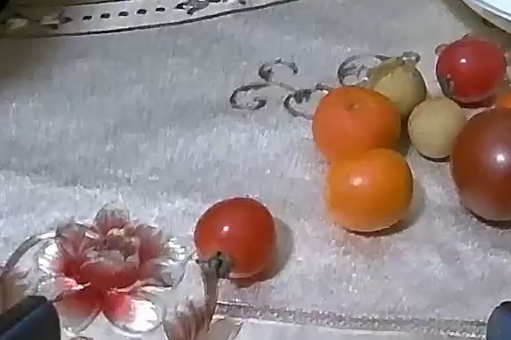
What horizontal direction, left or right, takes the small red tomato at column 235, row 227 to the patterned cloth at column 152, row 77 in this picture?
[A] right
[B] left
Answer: B
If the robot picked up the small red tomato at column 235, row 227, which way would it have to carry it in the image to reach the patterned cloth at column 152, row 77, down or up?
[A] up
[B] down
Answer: A
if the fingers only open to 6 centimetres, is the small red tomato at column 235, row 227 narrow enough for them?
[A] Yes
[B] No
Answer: A
